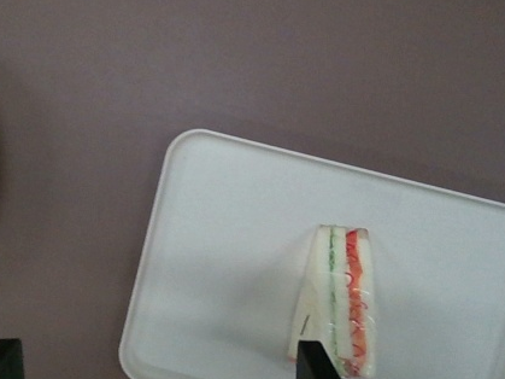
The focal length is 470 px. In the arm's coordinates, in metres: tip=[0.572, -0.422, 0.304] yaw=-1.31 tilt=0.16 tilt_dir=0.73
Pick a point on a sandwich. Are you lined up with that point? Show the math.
Sandwich: pixel (340, 291)
Spot straight below the gripper: (206, 240)
Offset right in the image ≈ 0.122 m
Offset up in the image ≈ -0.042 m
Image right, in the arm's axes = (cos(yaw), sin(yaw)) = (cos(-1.31), sin(-1.31)) = (0.258, -0.966)
Image up, in the arm's axes = (-sin(yaw), cos(yaw)) = (0.966, 0.258)
Move = offset right × image right + offset up × image up = 0.122 × (0.258, -0.966) + (-0.042) × (0.966, 0.258) = (-0.009, -0.129) m
Target = tip + move = (0.572, -0.422) + (-0.009, -0.129) = (0.563, -0.551) m
Distance to move = √((-0.009)² + (-0.129)²) = 0.129 m
Lined up (within 0.02 m)? 0.129 ≥ 0.02, so no
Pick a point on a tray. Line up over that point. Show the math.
Tray: pixel (219, 250)
Spot straight below the gripper: (206, 240)
Offset right in the image ≈ 0.013 m
Offset up in the image ≈ -0.010 m
Image right, in the arm's axes = (cos(yaw), sin(yaw)) = (cos(-1.31), sin(-1.31)) = (0.258, -0.966)
Image up, in the arm's axes = (-sin(yaw), cos(yaw)) = (0.966, 0.258)
Move = offset right × image right + offset up × image up = 0.013 × (0.258, -0.966) + (-0.010) × (0.966, 0.258) = (-0.006, -0.015) m
Target = tip + move = (0.572, -0.422) + (-0.006, -0.015) = (0.566, -0.437) m
Distance to move = √((-0.006)² + (-0.015)²) = 0.016 m
Already lined up (within 0.02 m)? 0.016 < 0.02, so yes
